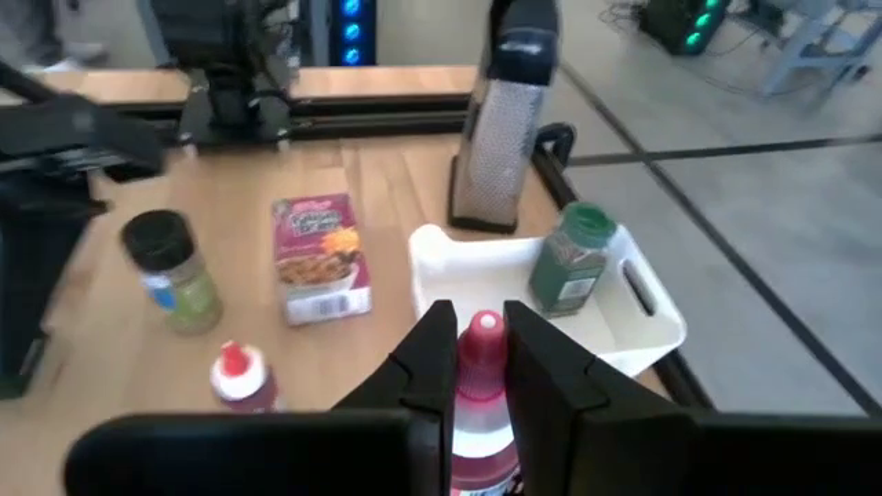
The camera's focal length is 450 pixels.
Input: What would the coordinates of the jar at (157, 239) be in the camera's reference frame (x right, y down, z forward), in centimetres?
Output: -19.4, -0.4, 30.7
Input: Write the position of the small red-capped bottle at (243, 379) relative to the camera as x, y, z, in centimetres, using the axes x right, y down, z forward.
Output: -11.3, 7.7, 25.7
